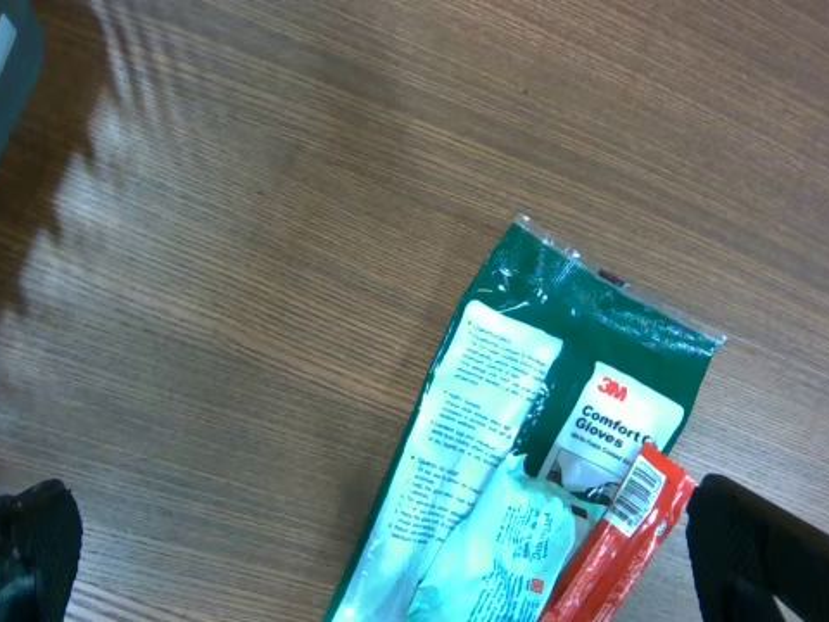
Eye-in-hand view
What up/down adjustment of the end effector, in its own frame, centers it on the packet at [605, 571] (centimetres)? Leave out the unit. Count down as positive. 13.1
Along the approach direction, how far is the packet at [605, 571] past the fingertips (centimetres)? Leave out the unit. 9.4
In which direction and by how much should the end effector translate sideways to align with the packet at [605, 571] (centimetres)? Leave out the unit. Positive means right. 8.9
